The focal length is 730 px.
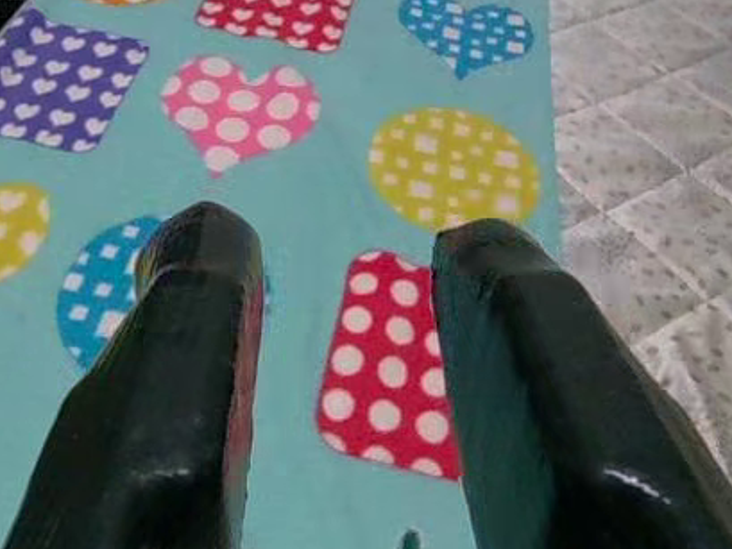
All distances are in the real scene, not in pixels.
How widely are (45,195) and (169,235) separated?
44.2 centimetres

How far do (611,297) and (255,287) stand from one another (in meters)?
0.477

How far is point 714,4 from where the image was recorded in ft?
2.574

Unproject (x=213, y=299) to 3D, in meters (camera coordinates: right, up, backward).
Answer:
(-0.015, -0.002, -0.072)

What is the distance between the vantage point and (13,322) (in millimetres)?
423

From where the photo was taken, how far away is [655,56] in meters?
0.710

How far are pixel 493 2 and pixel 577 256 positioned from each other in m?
0.307

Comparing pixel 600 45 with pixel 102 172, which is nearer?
pixel 102 172

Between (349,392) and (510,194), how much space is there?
214 mm

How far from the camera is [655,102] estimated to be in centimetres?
66.6

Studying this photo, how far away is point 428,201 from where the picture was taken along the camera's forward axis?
1.778ft

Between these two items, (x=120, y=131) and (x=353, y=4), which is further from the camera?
(x=353, y=4)

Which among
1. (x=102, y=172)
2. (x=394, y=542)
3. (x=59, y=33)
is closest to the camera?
(x=394, y=542)

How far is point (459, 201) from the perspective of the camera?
54.8cm

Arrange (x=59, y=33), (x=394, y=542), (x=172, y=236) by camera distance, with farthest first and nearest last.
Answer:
(x=59, y=33), (x=394, y=542), (x=172, y=236)

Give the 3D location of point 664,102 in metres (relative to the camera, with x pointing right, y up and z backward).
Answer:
(0.264, 0.154, -0.668)

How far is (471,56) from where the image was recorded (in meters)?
0.656

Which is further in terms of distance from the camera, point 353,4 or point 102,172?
point 353,4

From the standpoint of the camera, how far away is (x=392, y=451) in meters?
0.425

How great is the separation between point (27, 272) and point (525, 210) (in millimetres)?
352

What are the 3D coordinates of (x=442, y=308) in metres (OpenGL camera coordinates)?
(0.010, -0.005, -0.104)

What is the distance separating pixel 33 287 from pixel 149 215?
9.1 centimetres

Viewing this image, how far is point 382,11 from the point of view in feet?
2.211
